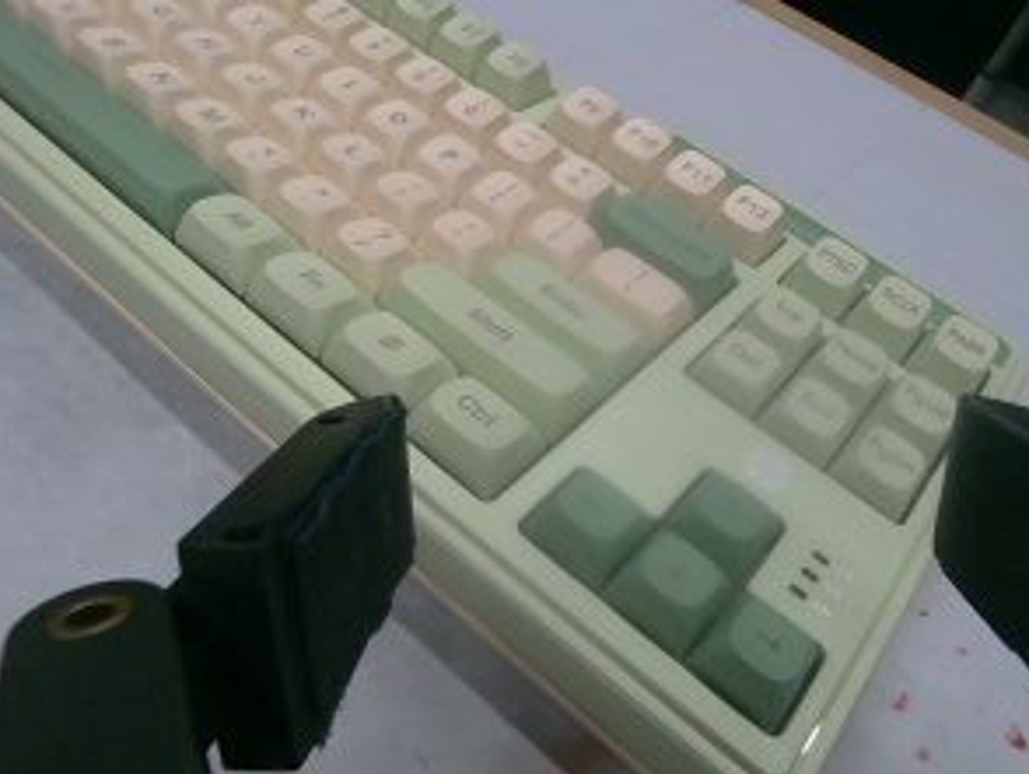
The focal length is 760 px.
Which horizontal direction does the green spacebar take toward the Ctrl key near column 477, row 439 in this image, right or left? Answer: right
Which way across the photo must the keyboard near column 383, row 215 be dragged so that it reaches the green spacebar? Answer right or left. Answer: left
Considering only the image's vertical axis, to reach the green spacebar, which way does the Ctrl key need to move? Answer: up
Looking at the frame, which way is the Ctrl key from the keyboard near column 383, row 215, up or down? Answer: down
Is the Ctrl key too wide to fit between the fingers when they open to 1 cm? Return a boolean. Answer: True
